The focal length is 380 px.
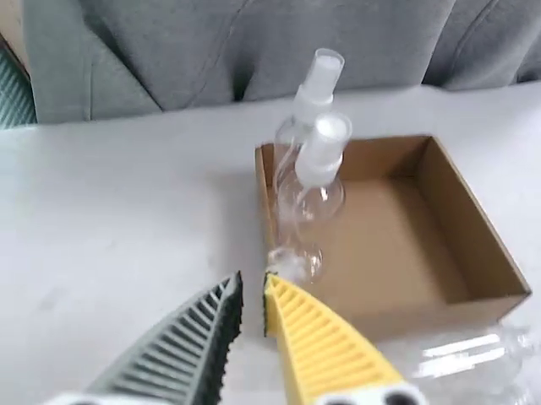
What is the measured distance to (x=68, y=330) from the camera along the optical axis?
0.295 m

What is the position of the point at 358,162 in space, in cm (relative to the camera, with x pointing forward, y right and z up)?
(34.7, 7.9, 3.8)

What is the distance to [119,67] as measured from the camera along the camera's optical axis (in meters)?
0.402

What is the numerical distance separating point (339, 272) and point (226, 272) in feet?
0.304

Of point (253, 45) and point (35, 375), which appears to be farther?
point (253, 45)

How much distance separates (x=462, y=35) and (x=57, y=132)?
46.5 cm

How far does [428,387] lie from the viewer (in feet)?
0.822

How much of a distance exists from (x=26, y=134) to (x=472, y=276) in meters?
0.479

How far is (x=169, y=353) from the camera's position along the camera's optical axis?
0.087m

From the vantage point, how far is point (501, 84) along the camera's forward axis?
0.473 m

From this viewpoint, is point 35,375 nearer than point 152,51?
Yes

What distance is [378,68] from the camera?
0.440 m

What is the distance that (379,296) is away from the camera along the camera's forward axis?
29.5 cm

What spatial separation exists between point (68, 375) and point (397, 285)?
0.252 meters

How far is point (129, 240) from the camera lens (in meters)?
0.344

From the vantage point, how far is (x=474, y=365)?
10.14 inches

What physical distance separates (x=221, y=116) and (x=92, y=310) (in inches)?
9.69

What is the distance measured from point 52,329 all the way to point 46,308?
0.021 m

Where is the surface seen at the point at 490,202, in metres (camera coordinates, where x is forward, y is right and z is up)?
(0.355, 0.203, 0.001)

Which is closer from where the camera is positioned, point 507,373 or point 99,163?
point 507,373

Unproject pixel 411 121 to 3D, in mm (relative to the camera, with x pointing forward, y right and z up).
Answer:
(432, 158, 94)
